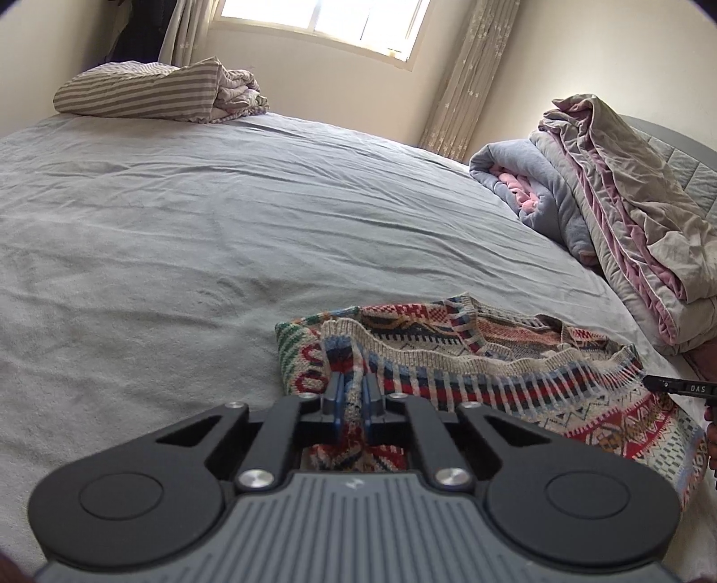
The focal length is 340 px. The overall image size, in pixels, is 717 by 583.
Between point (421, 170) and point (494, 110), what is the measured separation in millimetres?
1587

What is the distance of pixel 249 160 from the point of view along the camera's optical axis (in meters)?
0.516

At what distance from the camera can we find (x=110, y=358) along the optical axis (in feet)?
0.520

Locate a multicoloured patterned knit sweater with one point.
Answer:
(493,359)

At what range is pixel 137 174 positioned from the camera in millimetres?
365

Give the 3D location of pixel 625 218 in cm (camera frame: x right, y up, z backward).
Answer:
(61.9, 19.0, -55.5)

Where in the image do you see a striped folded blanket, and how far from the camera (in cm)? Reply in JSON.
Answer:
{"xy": [157, 92], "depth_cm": 57.6}

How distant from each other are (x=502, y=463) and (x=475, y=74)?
2.440 metres

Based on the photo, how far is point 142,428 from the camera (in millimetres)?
137

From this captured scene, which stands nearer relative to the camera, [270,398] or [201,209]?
[270,398]

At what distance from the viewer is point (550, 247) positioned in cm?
67.7

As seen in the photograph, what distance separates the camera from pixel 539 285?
0.475 m

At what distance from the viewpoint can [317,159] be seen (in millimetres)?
633

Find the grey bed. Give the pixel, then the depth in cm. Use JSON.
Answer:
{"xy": [224, 215], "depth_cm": 33.3}

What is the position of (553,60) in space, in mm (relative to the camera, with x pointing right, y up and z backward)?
(1202, 1453, -1345)

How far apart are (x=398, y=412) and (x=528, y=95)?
2260 millimetres

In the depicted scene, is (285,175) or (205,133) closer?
(285,175)

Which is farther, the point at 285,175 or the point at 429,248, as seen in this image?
the point at 285,175

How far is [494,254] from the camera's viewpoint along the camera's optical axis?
0.513 m

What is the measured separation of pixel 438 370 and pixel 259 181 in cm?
37.9
